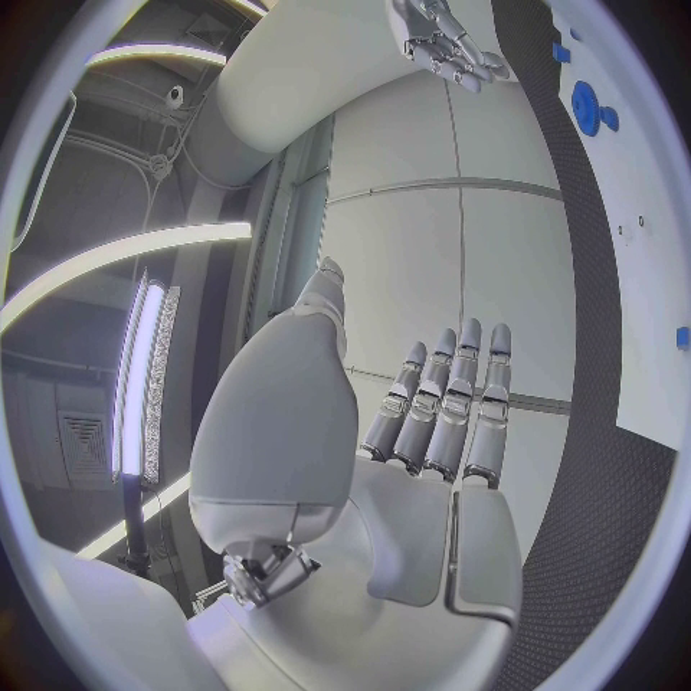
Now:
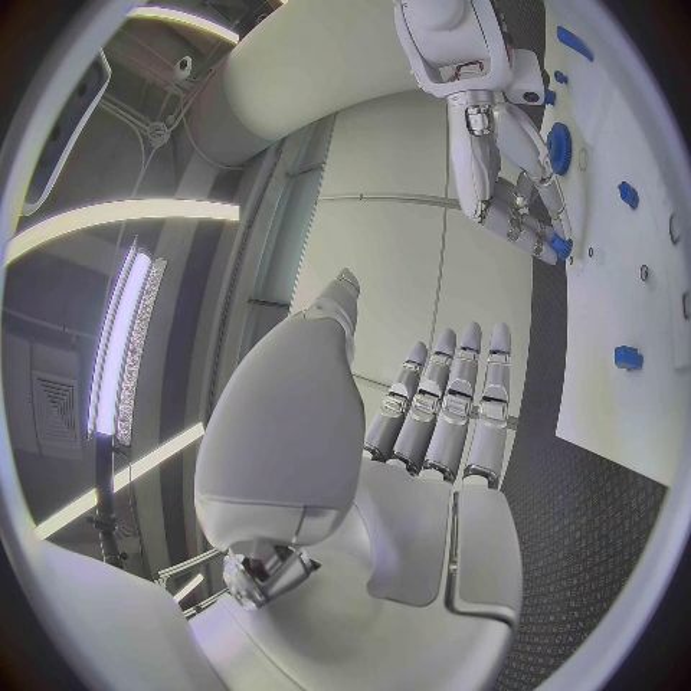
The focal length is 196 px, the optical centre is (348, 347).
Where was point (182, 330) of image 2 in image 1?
[205, 353]
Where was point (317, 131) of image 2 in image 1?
[317, 136]
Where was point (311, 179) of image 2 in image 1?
[318, 184]
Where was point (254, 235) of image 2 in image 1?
[267, 249]
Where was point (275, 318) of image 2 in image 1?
hidden
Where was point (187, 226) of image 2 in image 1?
[201, 251]
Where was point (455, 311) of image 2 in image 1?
[482, 296]
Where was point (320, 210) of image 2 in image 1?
[330, 214]
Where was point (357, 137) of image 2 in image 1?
[359, 133]
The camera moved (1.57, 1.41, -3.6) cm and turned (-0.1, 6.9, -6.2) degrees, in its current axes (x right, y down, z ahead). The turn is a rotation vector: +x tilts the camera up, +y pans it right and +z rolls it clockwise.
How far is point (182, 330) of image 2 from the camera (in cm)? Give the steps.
Match in image 1: (205, 353)
Lens distortion: too large to triangulate
Estimated depth ≈ 154.4 cm
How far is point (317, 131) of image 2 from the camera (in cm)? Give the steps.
Match in image 1: (317, 136)
Lens distortion: too large to triangulate
Estimated depth ≈ 182.2 cm
